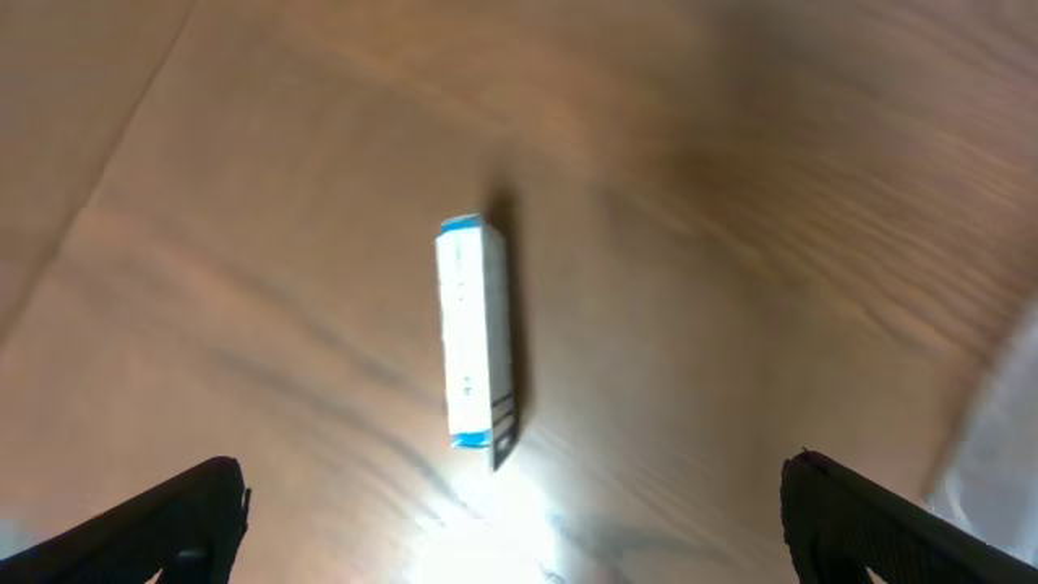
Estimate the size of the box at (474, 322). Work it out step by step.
Actual size ≈ 13.4 cm
Edge pixels: (468, 214), (482, 447)
Size in pixels = sqrt((482 - 468)^2 + (447 - 214)^2) = 233 px
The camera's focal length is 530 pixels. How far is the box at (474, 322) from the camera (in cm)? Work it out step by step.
Distance = focal length * actual size / size in pixels = 530 * 13.4 / 233 = 30.5 cm
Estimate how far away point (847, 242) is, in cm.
35.2
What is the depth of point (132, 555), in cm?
6.7
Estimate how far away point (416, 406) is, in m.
0.38
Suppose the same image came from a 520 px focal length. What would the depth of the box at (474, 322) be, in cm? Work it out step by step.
Distance = focal length * actual size / size in pixels = 520 * 13.4 / 233 = 29.9 cm
